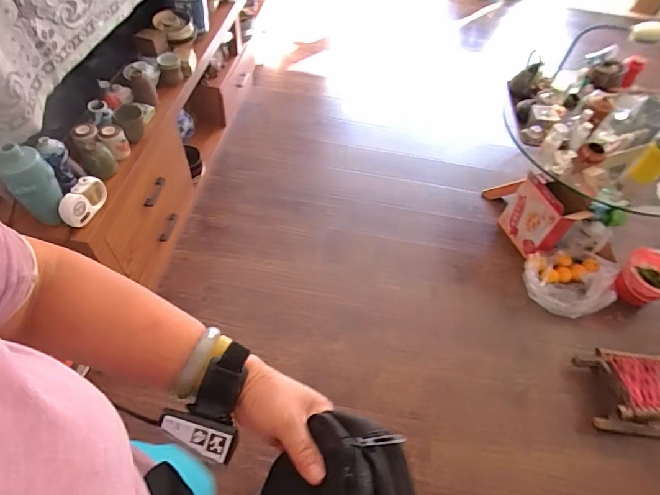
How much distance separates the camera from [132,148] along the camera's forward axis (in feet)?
3.84

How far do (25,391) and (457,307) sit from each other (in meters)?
1.47

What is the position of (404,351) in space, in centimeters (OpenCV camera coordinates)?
(25.0, 34.7, 139.4)

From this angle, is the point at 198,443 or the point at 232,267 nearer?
the point at 198,443

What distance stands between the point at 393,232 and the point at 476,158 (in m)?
0.69

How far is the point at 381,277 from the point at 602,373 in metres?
0.81

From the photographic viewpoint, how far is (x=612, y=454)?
4.189 ft

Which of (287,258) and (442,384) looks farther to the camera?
(287,258)

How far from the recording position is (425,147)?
192.8 centimetres

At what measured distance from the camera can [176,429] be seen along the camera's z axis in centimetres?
36.3

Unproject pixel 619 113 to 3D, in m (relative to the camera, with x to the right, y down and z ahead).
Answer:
(1.405, -0.652, 2.021)

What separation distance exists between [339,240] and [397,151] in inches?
22.53

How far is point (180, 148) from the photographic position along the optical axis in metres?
1.41

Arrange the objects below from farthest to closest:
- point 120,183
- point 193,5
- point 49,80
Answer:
point 193,5
point 120,183
point 49,80

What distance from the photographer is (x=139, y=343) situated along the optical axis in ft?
1.18

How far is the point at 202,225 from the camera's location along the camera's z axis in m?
1.60

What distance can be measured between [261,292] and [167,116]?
0.66 m

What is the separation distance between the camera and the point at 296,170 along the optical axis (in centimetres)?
180.8

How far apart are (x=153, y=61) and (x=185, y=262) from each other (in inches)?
26.54

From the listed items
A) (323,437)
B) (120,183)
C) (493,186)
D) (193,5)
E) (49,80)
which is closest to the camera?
(323,437)

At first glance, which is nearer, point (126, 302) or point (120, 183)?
point (126, 302)

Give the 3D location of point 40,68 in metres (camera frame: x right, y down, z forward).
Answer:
(-0.649, -0.400, 0.929)

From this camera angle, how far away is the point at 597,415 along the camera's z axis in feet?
4.40
